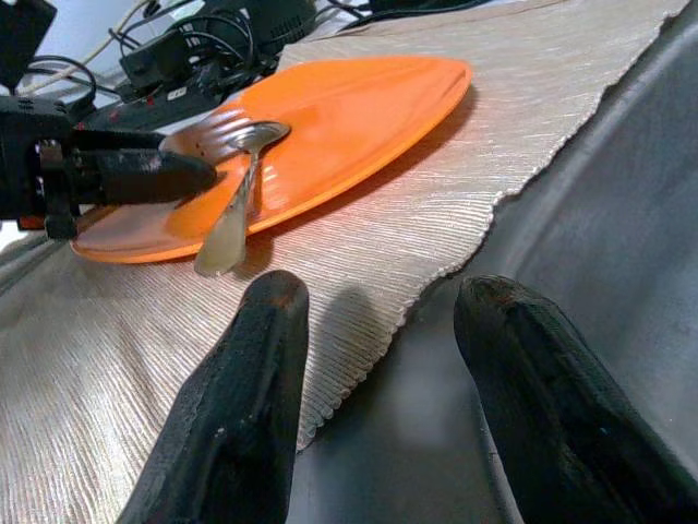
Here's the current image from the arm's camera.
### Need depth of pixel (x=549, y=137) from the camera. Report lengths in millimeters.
161

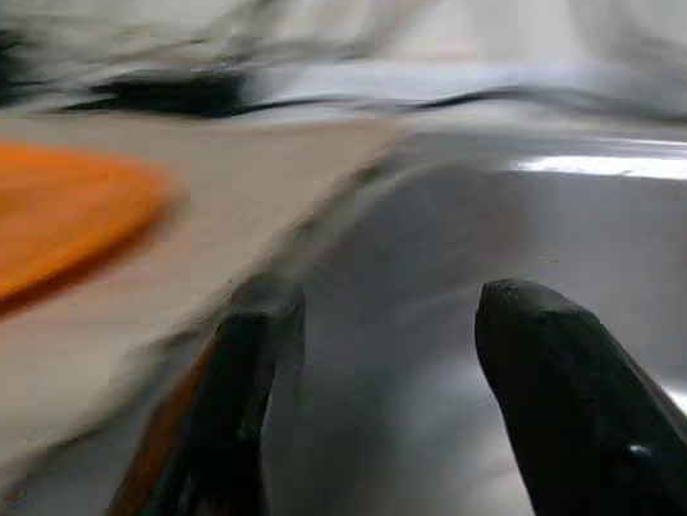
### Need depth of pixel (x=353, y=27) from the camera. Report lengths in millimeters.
434

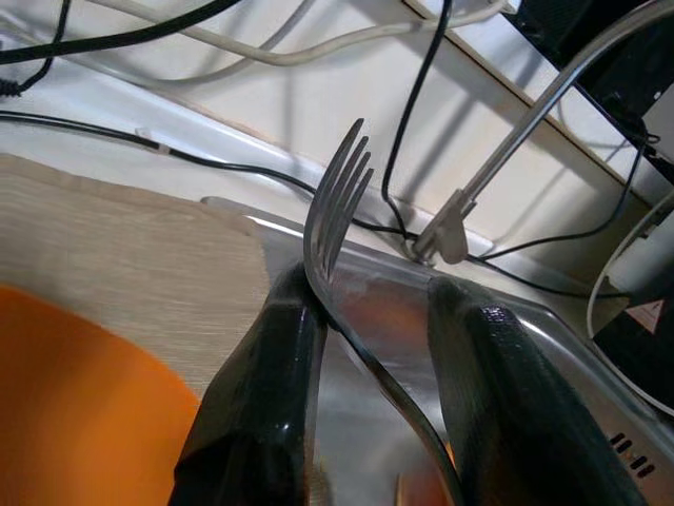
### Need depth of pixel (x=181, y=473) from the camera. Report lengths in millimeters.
61

